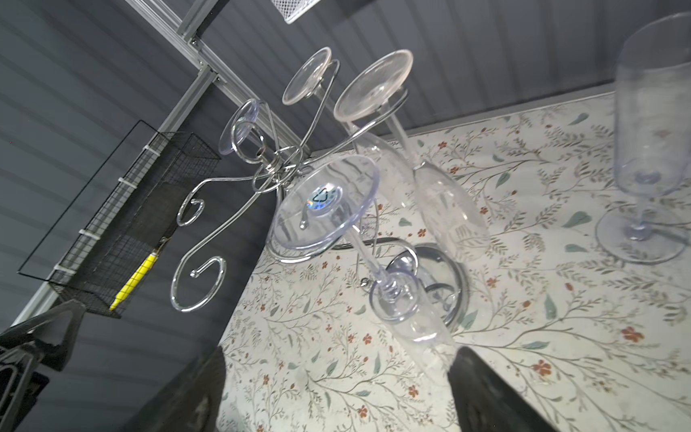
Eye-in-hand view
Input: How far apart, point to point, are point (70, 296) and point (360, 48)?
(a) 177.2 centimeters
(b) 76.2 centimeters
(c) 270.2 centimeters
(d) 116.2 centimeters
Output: (b) 76.2 centimeters
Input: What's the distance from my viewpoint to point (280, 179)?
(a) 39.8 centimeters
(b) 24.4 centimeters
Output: (b) 24.4 centimeters
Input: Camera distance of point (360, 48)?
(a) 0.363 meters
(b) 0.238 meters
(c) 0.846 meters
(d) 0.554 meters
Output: (d) 0.554 meters
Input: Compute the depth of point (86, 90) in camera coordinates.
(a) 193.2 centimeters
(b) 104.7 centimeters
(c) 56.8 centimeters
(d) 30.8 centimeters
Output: (c) 56.8 centimeters
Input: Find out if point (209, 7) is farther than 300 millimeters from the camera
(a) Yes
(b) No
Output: (a) Yes
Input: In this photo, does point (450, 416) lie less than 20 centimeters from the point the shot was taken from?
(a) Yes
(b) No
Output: (b) No
